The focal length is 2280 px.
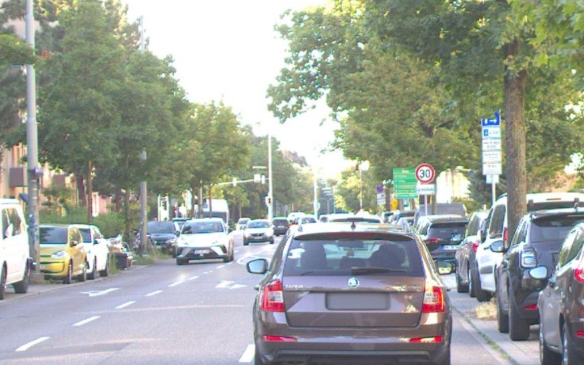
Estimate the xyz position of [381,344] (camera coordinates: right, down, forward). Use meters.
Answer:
(0.74, 1.32, 18.72)

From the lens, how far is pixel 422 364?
742 inches

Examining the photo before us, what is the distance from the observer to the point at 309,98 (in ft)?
260

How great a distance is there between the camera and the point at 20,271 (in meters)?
45.4

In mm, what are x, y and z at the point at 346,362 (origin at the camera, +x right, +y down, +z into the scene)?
(449, 1474, 18768)

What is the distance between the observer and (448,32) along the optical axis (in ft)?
111

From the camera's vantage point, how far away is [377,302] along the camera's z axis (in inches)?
742

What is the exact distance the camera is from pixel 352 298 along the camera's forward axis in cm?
1880

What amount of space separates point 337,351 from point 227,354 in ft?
19.6

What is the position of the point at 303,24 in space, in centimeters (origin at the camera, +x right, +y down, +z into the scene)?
(41, -542, 7884)

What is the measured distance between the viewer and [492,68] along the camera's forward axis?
108 ft

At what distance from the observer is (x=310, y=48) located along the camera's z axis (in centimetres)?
7757

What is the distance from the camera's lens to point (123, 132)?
77.8 m
